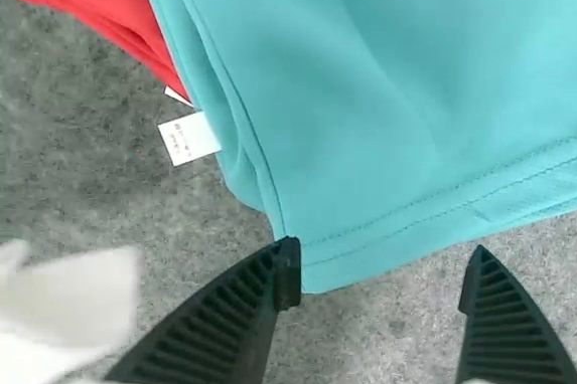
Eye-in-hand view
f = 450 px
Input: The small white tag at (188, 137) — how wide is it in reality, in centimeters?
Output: Around 1.5 centimeters across.
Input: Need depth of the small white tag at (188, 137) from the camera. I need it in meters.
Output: Its depth is about 0.143 meters.
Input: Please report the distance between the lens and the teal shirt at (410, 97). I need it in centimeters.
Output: Its depth is about 14.5 centimeters.
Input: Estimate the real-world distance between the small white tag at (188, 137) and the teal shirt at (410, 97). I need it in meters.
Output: That's roughly 0.071 meters.
